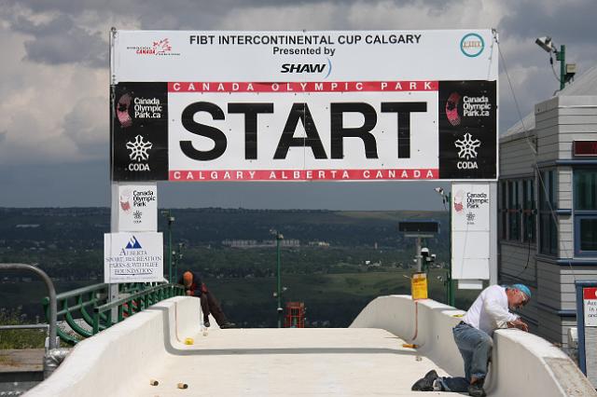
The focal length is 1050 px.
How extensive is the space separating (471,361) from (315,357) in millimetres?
4381

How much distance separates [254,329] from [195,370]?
385 inches

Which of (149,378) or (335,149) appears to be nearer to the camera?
(149,378)

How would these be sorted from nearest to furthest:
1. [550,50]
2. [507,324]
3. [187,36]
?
[507,324]
[187,36]
[550,50]

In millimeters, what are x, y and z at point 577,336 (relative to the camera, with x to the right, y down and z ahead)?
(4945, 2452, 18594)

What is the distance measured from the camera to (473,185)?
17031mm

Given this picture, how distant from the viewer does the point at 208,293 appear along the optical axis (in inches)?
1031

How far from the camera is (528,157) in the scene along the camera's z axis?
106 feet

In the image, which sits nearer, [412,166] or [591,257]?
[412,166]

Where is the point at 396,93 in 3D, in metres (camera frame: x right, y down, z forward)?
(1.60, -1.70, 17.05)

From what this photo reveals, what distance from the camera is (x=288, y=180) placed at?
55.8ft

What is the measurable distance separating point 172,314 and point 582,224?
46.9 ft

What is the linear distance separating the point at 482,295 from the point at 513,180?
2273 cm

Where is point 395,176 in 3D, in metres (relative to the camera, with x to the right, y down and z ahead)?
(1.58, -0.35, 17.00)

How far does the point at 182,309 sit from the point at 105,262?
3.59 m

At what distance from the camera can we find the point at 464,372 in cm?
1399

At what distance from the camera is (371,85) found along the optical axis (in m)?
17.0

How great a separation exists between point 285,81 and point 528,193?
57.2ft

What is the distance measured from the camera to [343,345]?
60.2 ft

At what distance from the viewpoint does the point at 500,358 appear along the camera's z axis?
11.9m

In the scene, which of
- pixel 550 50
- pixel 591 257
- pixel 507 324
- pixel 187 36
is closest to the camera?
pixel 507 324

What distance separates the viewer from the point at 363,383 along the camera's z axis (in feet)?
42.9

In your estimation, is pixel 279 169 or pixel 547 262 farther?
pixel 547 262
